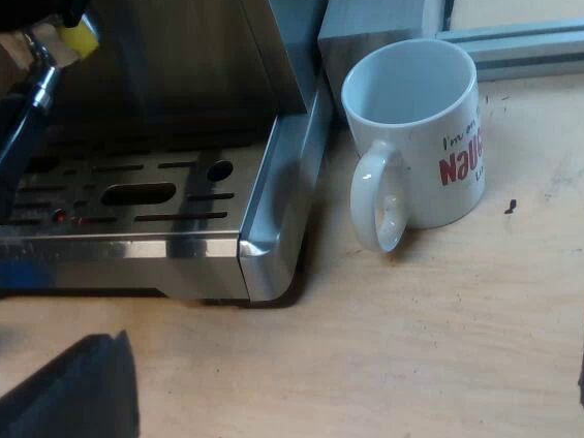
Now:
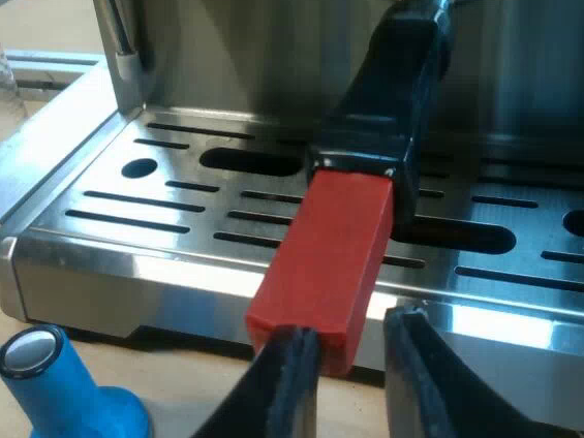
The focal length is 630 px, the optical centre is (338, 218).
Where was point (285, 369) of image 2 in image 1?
on the gripper
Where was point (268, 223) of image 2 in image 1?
[31, 208]
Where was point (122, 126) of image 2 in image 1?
out of view
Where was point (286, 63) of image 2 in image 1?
hidden
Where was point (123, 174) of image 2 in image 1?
out of view
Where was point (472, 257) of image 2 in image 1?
[146, 208]
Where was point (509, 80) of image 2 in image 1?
[172, 79]
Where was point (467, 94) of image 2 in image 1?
[154, 91]
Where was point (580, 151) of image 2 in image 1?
[235, 116]
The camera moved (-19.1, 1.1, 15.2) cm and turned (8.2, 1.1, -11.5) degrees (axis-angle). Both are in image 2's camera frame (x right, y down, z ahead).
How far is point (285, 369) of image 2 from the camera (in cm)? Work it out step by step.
Match in image 1: it moves with the camera, so can't triangulate
Estimated depth ≈ 9.3 cm
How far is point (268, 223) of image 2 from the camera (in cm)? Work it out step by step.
Match in image 1: (31, 208)
Lens distortion: small
With the camera's turn undone = (31, 208) rotated by (-8.2, -1.1, 11.5) degrees = (15, 235)
Shift in x = 15 − 268 = -253 px
Pixels from centre = 15 − 338 = -323 px
Depth = (focal length × move right − pixels from centre × move ahead) / shift = (630 × (-19.1) − (-323) × 15.2) / (-253) = (-12033 − (-4909.6)) / (-253) = -7123.4 / (-253) = 28.2 cm
